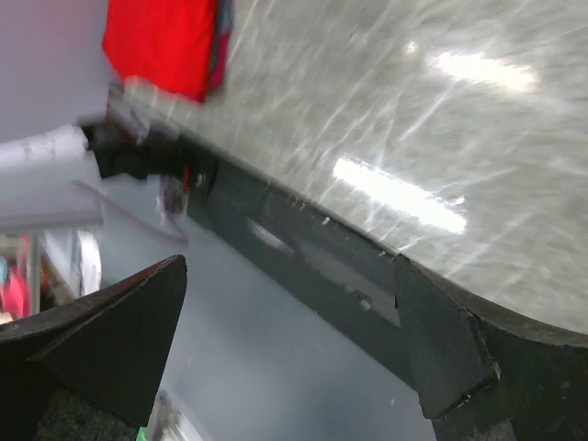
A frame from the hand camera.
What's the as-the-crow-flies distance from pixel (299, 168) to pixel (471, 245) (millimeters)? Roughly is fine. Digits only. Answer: 218
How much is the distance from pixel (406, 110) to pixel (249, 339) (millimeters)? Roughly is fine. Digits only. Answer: 385
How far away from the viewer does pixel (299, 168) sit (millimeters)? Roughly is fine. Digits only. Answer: 450
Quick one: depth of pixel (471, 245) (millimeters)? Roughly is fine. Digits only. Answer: 329
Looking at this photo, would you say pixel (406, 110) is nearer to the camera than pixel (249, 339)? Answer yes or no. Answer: Yes.
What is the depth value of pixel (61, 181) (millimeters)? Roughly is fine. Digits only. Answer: 468
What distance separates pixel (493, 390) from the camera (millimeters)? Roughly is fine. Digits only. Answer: 71
